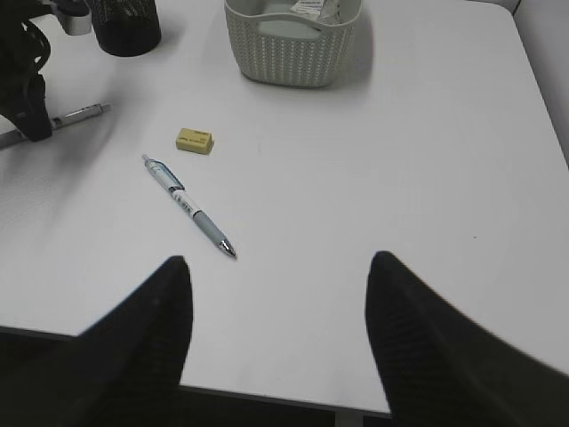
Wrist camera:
Q: Depth check: which is nearer the camera, the spot at [123, 330] or the pen holder at [124, 22]?
A: spot at [123, 330]
Q: Estimate depth: the basket at [293, 49]. In m, please.
A: 0.461
Q: Estimate the distance between the camera and the spot at [483, 182]. In m, please.
A: 0.437
Q: is the camera less than 0.2 m away from the spot at [496, 332]
Write 1 for yes and 0 for no.
A: 0
Q: Estimate depth: the spot at [489, 274]. In m, please.
A: 0.375
Q: How far from the camera would you say the spot at [191, 315] is? In m, please.
A: 0.118
Q: Camera-wise, the spot at [463, 78] or the spot at [198, 306], which is closer?
A: spot at [198, 306]
